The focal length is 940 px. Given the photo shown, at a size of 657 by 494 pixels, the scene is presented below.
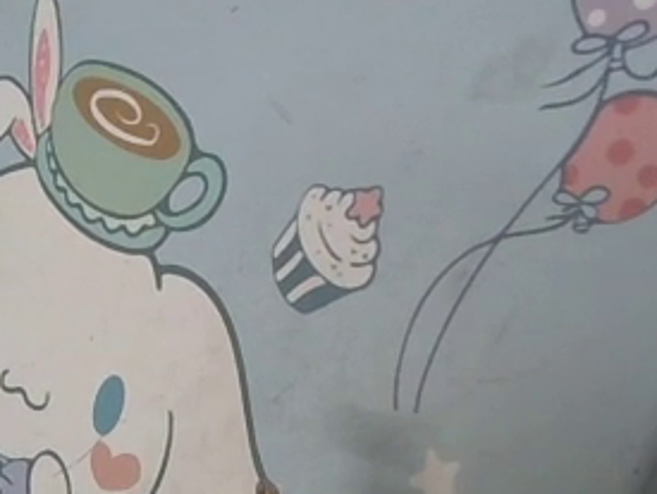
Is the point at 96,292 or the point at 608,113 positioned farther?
the point at 96,292

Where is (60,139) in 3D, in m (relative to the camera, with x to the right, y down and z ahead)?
(-0.039, -0.015, 0.138)

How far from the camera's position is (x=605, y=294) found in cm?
8.9

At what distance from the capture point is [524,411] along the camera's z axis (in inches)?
3.59

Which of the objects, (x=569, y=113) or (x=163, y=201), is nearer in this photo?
(x=569, y=113)

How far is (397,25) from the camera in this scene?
0.11 meters

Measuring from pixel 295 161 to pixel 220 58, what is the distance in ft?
0.06

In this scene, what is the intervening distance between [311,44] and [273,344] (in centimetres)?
3.6

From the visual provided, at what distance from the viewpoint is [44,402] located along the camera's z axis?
5.20 inches

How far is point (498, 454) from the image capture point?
0.301 feet

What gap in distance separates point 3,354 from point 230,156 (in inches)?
1.94

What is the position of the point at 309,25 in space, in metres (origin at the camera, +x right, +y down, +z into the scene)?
(-0.002, -0.026, 0.116)

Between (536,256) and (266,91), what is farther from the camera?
(266,91)

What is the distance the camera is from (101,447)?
124 mm

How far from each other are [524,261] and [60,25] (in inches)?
3.27

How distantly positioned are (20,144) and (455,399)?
0.08 meters

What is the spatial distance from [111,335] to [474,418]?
0.06 meters

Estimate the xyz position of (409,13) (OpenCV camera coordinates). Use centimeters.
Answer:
(0.9, -2.6, 10.8)

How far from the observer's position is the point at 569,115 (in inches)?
3.73

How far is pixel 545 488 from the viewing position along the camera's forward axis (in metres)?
0.09

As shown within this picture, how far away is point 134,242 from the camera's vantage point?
0.13 meters
